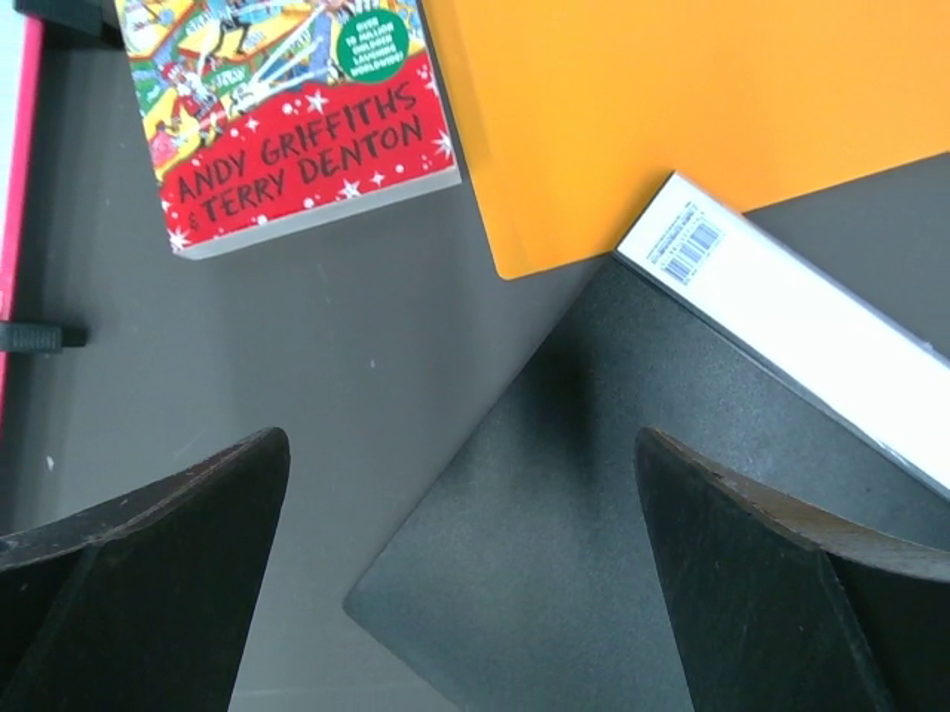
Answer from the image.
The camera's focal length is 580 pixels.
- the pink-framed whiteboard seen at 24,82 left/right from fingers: 19.1 centimeters to the left
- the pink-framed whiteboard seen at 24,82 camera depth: 24.9 centimeters
